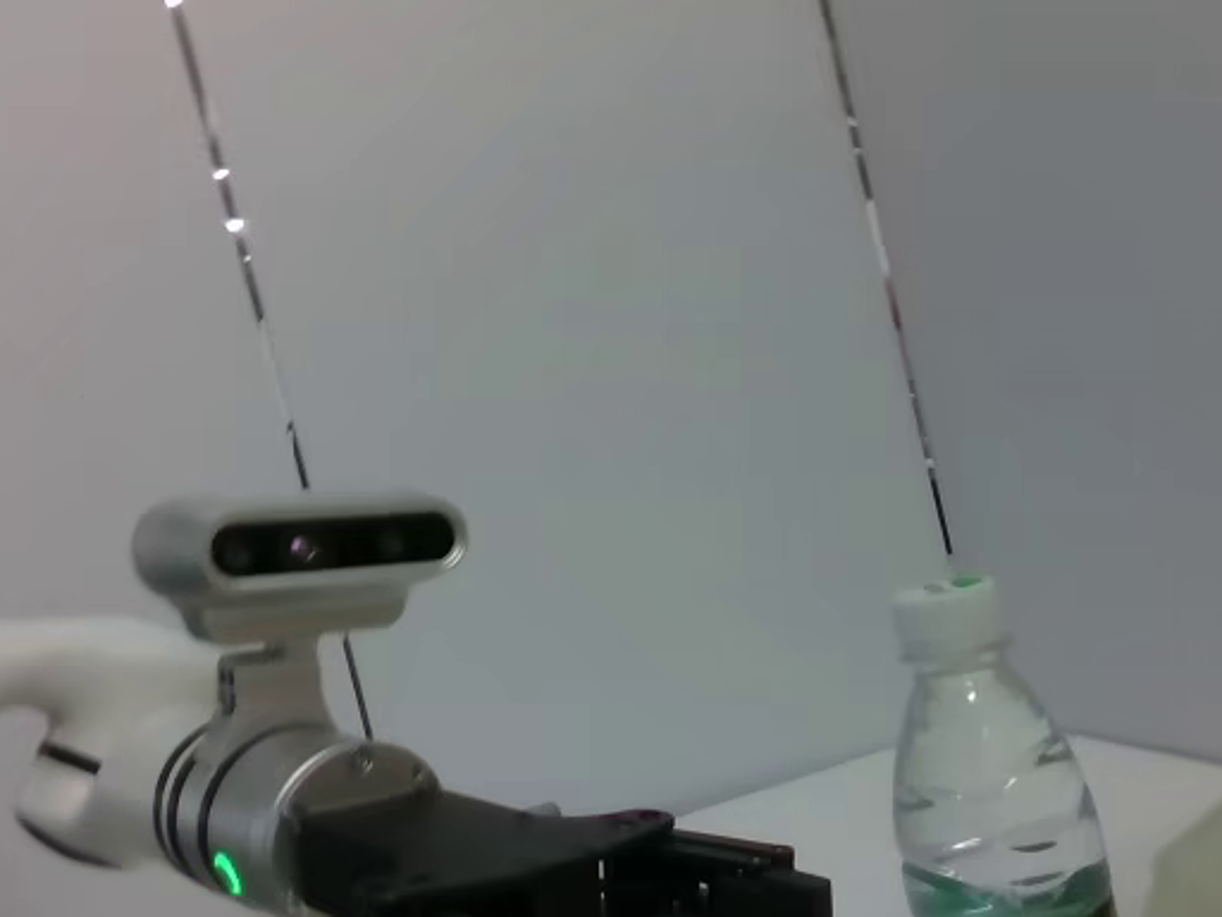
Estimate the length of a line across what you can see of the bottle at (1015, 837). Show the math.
Physical size: about 5.6 cm
Edge pixels: (904, 859), (1096, 821)
Apparent size = sqrt((1096 - 904)^2 + (859 - 821)^2) = 196 px
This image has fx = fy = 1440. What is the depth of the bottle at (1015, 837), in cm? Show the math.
Distance from the camera = focal length * physical size / apparent size = 1440 * 5.6 / 196 = 41.1 cm
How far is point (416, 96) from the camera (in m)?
0.888
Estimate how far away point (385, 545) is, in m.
0.419
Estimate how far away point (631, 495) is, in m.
0.925
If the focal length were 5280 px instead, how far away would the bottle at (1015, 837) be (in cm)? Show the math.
Distance from the camera = focal length * physical size / apparent size = 5280 * 5.6 / 196 = 150.9 cm
